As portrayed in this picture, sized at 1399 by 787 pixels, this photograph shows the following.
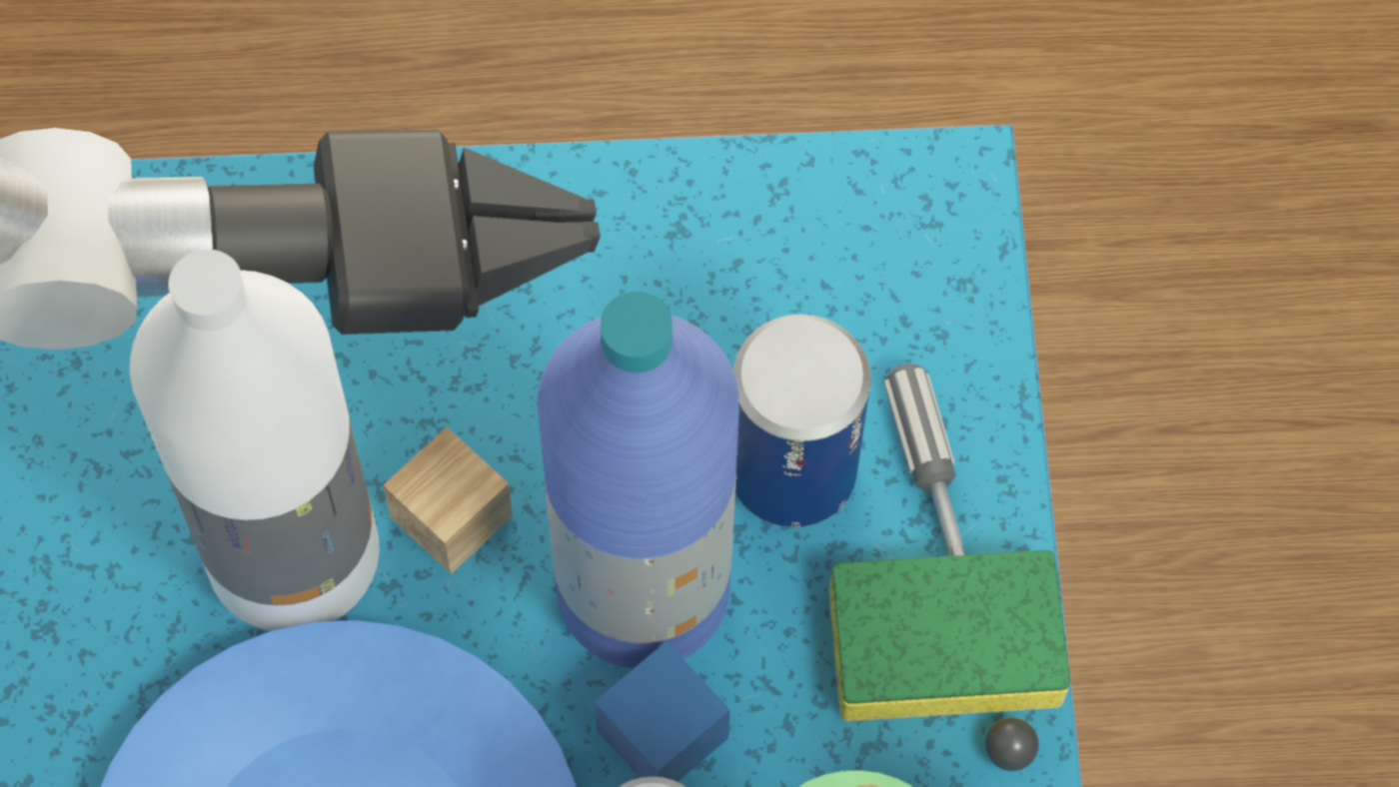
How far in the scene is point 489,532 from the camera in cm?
151.9

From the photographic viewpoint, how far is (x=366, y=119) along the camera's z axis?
2.550m

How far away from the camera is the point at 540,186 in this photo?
1.475 metres

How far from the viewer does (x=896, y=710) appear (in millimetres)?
1475

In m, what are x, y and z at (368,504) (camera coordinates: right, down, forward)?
(-0.162, 0.055, 1.467)

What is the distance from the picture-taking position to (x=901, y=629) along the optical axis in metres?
1.471

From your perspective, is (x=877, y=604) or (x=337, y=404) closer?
(x=337, y=404)

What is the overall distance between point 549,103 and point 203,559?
1152 millimetres

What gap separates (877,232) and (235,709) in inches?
16.64

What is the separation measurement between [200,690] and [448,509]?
150 mm

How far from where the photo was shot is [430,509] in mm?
1484

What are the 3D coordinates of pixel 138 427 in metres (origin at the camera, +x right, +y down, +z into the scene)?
(-0.290, 0.018, 1.548)

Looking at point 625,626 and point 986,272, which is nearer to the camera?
point 625,626

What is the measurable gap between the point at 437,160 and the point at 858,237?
0.254 meters

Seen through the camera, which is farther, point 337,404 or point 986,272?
point 986,272

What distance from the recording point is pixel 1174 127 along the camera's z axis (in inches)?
100.54

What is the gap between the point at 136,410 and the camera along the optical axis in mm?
1552
